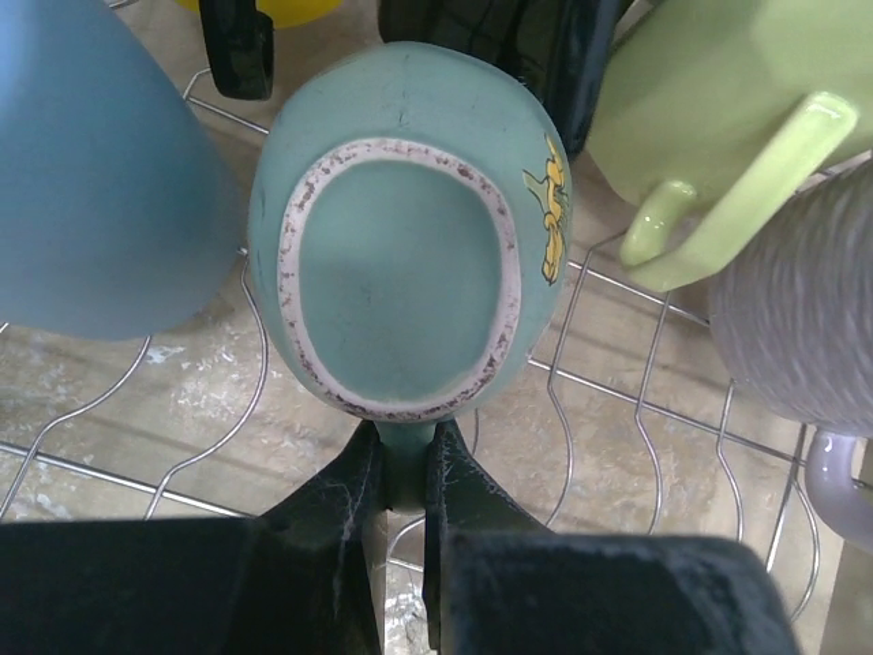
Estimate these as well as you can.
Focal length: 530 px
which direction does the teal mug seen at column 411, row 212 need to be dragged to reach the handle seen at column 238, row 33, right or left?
Left.
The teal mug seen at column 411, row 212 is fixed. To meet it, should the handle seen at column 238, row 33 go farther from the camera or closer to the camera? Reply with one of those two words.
Closer.
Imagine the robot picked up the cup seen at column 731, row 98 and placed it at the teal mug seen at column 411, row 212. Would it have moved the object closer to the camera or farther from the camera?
Closer.
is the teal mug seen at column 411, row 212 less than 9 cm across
Yes.
